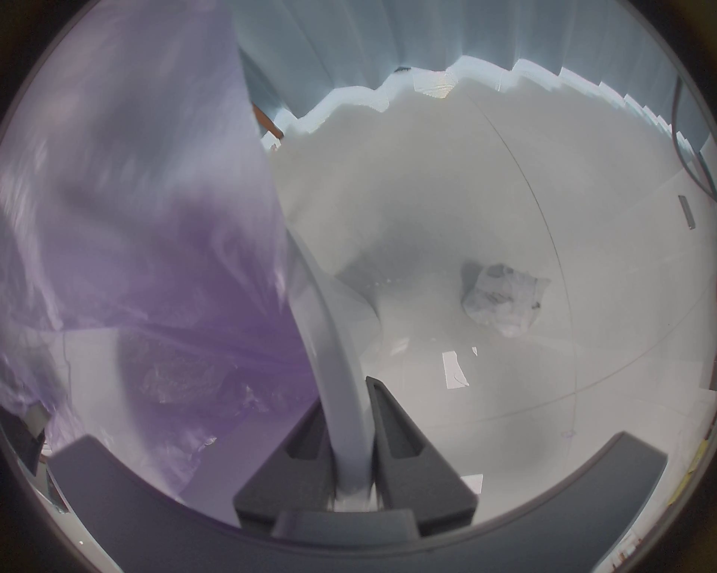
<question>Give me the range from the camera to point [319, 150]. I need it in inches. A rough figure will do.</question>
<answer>approximately 16 in</answer>
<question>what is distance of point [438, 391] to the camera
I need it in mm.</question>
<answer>approximately 266 mm</answer>
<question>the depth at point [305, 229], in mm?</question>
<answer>approximately 379 mm</answer>
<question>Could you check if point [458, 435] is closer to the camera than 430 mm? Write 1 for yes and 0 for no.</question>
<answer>1</answer>
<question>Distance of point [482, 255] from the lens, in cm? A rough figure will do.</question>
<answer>approximately 27 cm</answer>
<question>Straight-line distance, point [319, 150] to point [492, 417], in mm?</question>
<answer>approximately 635 mm</answer>
